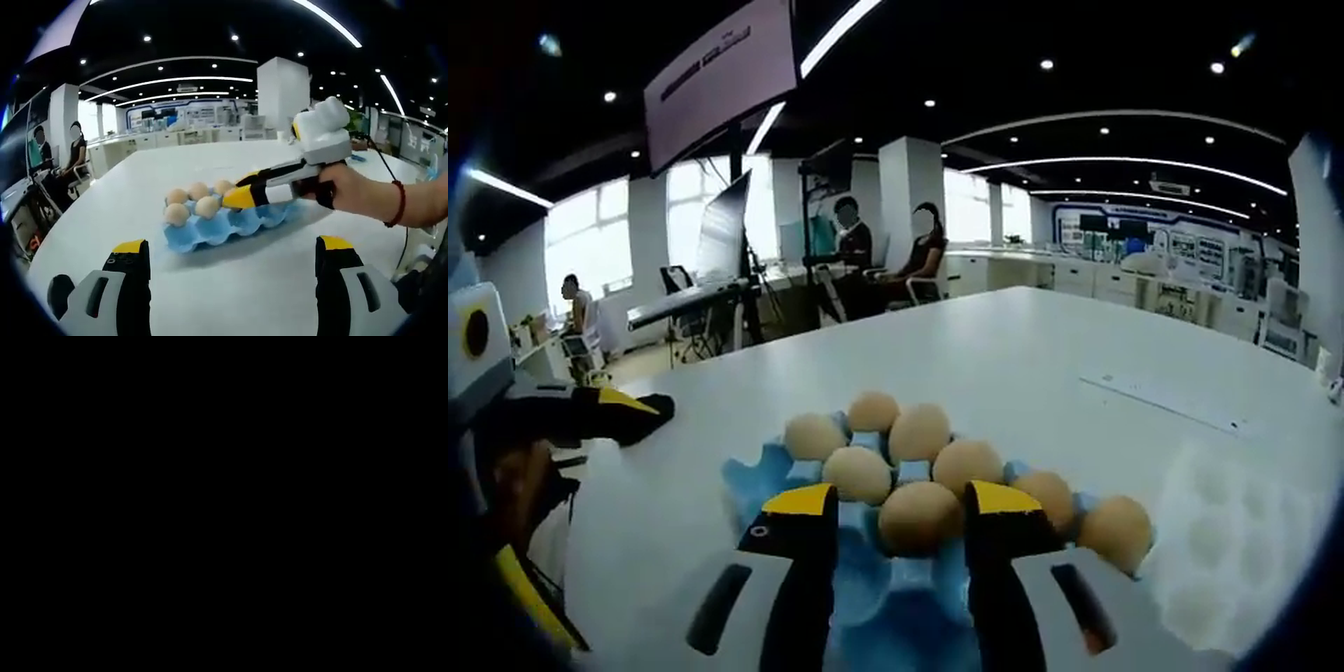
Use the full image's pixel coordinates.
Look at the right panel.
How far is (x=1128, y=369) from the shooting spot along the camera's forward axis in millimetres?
340

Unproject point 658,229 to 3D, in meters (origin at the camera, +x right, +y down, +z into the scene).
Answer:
(-3.534, -1.735, 2.971)

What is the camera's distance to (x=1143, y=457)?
0.181 m

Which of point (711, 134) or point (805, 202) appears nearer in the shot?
point (711, 134)

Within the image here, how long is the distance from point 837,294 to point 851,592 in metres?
2.214

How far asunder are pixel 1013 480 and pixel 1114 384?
276 mm

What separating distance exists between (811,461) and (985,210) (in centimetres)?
655.9

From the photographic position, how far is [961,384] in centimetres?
34.4

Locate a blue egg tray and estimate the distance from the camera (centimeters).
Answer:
(750,484), 16.7 centimeters

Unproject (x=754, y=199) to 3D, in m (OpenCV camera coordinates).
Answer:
(-2.238, -2.260, 3.703)

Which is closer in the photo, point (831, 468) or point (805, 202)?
point (831, 468)

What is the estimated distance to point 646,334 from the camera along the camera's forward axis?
3.211m

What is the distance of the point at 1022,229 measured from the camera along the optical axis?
5840 mm

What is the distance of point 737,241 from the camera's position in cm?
51.5

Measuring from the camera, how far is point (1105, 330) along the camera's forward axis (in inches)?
19.66

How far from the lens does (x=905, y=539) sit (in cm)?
11.2

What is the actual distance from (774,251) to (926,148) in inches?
113.37

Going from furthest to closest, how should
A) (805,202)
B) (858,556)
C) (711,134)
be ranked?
(805,202)
(711,134)
(858,556)

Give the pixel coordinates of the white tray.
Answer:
(1239,539)
